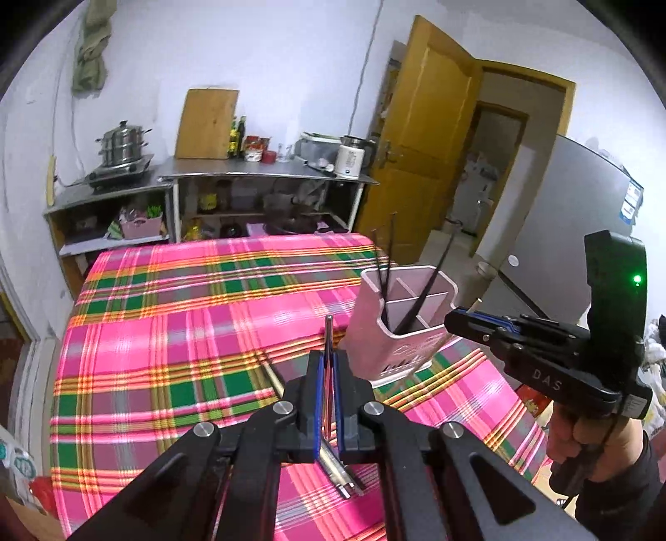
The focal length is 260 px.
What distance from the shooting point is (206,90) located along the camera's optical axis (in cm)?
98.3

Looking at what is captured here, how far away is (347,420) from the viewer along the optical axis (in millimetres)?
75

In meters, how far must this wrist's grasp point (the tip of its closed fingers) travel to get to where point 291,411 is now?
0.054

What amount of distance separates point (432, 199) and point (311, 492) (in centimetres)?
209.9

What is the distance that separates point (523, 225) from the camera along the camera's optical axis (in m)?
0.906

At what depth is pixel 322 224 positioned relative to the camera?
1.641 metres

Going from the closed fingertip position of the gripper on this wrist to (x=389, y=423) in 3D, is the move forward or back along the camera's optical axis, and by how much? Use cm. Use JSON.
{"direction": "back", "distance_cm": 6.0}

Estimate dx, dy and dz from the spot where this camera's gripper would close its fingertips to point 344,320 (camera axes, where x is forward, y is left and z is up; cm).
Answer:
(32.2, -2.6, -1.8)

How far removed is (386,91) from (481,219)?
2914 millimetres

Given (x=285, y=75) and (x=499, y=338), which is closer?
(x=499, y=338)

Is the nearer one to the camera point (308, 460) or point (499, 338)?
point (308, 460)

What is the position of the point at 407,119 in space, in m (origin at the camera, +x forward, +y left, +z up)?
(1.294, -0.490, 1.084)

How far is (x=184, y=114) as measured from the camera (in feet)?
3.352

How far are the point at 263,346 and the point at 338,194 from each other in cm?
153.2

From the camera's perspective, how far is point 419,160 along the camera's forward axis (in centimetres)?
155.0

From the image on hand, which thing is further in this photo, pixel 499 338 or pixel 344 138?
pixel 344 138

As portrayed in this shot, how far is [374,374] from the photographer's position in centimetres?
34.2

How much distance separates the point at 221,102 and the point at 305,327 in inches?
56.08

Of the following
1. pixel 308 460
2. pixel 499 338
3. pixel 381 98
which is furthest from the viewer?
pixel 381 98

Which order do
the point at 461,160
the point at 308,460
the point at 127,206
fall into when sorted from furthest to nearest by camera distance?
the point at 461,160 > the point at 127,206 > the point at 308,460

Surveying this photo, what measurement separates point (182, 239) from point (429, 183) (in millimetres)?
1764

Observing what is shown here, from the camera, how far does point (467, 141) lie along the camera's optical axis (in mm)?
2637

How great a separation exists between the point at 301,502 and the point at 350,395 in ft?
0.759

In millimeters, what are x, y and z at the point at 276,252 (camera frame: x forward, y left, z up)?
(592, 126, 92)

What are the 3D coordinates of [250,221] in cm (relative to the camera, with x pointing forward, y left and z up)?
(152.6, 50.2, 44.3)

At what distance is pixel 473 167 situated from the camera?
304.0cm

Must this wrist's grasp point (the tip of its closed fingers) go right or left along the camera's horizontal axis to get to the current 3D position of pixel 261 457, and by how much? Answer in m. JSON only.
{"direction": "left", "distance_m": 0.018}
